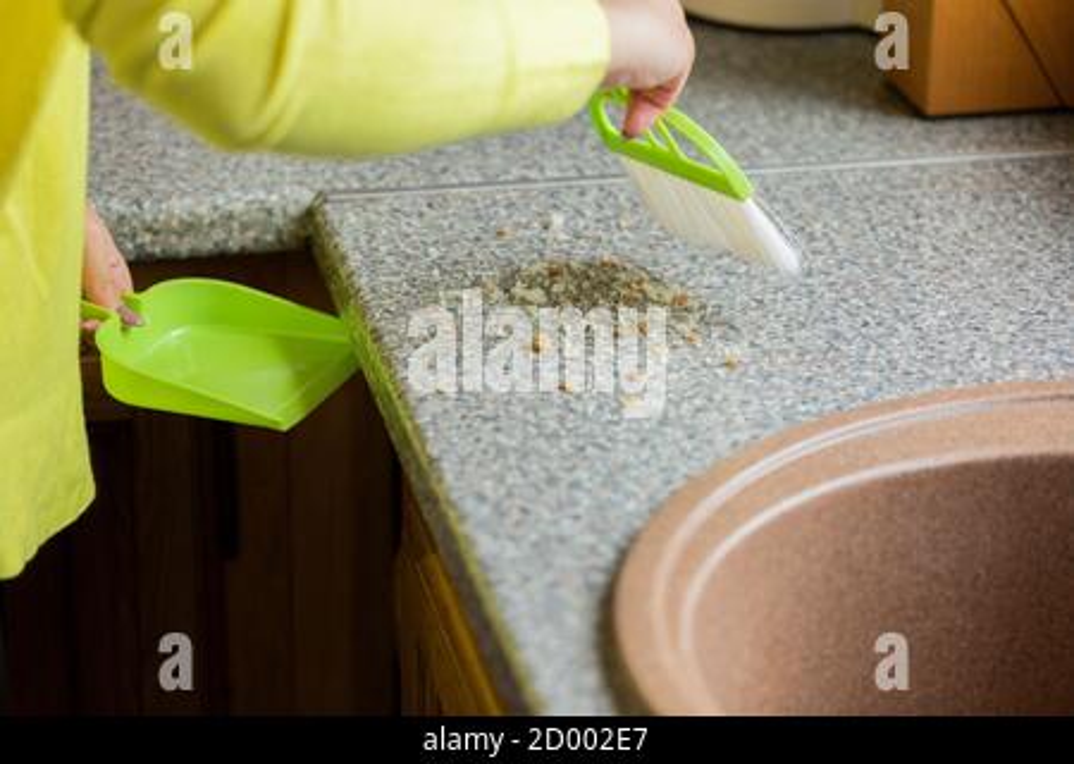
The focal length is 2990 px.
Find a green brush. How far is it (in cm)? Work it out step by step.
Position in the image: (695, 185)
Endpoints: (593, 99), (798, 270)
Apparent size = √((798 − 593)² + (270 − 99)²) = 267 px
Actual size ≈ 20.1 cm
Distance = focal length × actual size ÷ apparent size = 2990 × 20.1 ÷ 267 = 225.1 cm
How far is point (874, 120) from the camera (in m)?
2.69
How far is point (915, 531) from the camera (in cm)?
209.1
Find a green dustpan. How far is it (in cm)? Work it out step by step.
Position in the image: (223, 354)
Endpoints: (96, 340), (356, 366)
Apparent size = √((356 − 96)² + (366 − 340)²) = 261 px
Actual size ≈ 20.5 cm
Distance = focal length × actual size ÷ apparent size = 2990 × 20.5 ÷ 261 = 234.8 cm
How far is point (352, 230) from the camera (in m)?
2.42
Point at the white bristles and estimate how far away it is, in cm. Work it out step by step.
Position in the image: (712, 218)
Endpoints: (621, 158), (798, 261)
Apparent size = √((798 − 621)² + (261 − 158)²) = 205 px
Actual size ≈ 15.4 cm
Distance = focal length × actual size ÷ apparent size = 2990 × 15.4 ÷ 205 = 224.6 cm
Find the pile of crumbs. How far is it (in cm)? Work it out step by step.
Position in the image: (597, 292)
Endpoints: (483, 280), (705, 309)
Apparent size = √((705 − 483)² + (309 − 280)²) = 224 px
Actual size ≈ 17.1 cm
Distance = focal length × actual size ÷ apparent size = 2990 × 17.1 ÷ 224 = 228.3 cm
